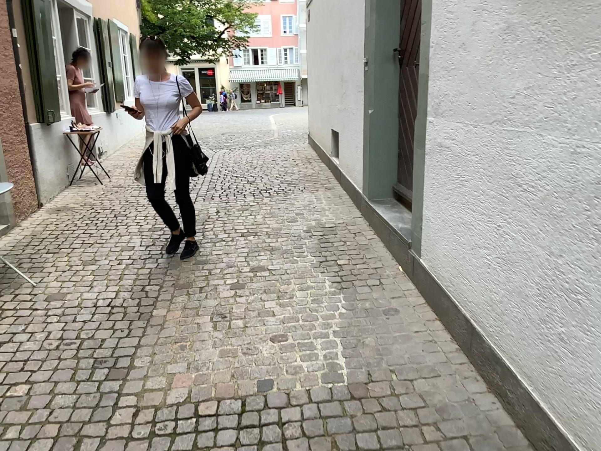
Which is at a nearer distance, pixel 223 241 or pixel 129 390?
pixel 129 390

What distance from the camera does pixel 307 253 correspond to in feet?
12.6

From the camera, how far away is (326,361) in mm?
2445

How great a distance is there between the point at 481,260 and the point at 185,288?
75.8 inches

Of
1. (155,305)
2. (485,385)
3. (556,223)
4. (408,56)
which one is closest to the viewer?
(556,223)

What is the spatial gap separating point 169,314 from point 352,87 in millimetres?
3068

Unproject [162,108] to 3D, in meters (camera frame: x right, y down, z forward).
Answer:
(-0.98, -0.86, 3.67)

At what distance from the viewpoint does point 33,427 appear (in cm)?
207

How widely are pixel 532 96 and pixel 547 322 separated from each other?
79 cm

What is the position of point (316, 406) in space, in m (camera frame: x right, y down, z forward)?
(0.09, 0.77, 2.13)

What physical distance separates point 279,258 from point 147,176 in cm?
118

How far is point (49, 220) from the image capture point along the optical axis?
4895 millimetres

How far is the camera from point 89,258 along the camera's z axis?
3896 mm

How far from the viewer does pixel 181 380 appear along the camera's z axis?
93.0 inches

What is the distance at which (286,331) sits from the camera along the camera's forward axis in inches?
108

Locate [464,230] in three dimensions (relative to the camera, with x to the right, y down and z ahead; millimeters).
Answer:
(812, 21, 2398)

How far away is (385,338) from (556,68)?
1.53 metres

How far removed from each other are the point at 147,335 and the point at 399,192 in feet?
8.16

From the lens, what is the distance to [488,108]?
2.09 metres

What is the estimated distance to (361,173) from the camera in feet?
16.0

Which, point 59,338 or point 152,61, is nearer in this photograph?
point 59,338

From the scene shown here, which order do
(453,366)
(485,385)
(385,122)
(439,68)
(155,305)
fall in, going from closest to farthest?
(485,385)
(453,366)
(439,68)
(155,305)
(385,122)

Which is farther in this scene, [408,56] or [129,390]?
[408,56]
